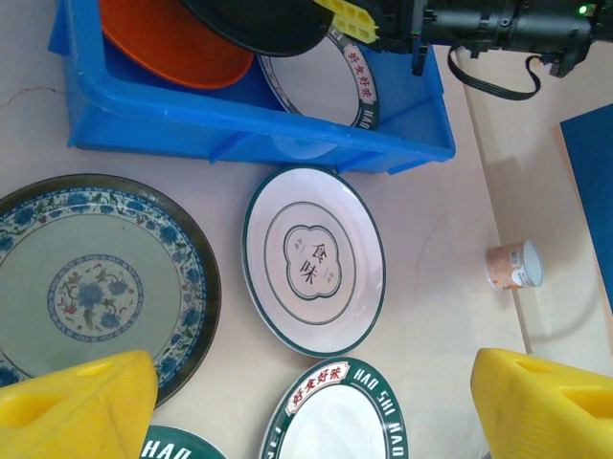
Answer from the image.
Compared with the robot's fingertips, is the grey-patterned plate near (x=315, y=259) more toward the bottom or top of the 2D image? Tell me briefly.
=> The grey-patterned plate near (x=315, y=259) is closer to the top edge than the robot's fingertips.
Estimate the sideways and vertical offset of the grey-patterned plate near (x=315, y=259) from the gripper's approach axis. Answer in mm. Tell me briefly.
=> Move 5 millimeters to the right and 112 millimeters down.
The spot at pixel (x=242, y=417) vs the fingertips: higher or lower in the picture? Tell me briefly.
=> In the picture, the spot at pixel (x=242, y=417) appears lower than the fingertips.
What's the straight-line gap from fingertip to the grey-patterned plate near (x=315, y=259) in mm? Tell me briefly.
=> It measures 269 millimeters.
